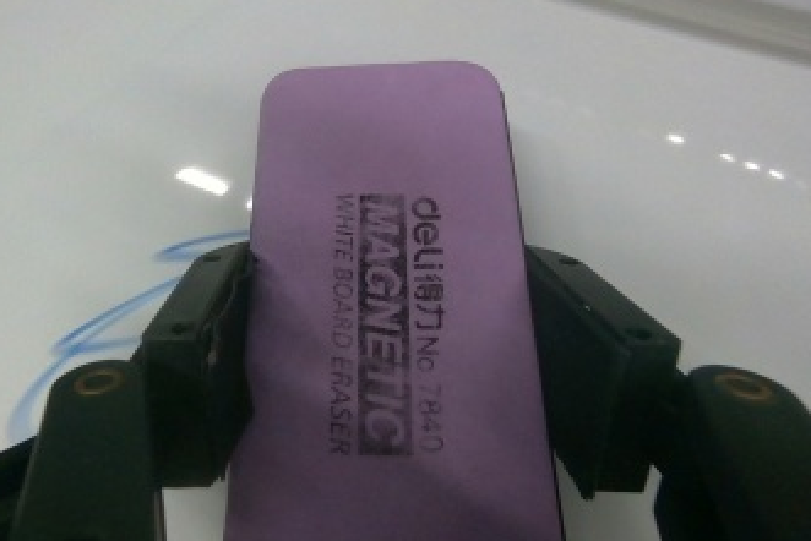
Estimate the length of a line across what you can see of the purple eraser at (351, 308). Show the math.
Physical size: about 4.3 cm
Opposite edges: (251, 308), (528, 308)
Size in the image = 528 - 251 = 277 px
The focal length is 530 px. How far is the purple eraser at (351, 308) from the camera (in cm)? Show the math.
Depth = focal length * physical size / size in the image = 530 * 4.3 / 277 = 8.2 cm
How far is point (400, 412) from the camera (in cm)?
7.8
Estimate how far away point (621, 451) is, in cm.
7.0
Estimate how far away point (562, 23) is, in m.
0.151
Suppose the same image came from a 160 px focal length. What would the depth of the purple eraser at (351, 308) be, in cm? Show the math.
Depth = focal length * physical size / size in the image = 160 * 4.3 / 277 = 2.5 cm
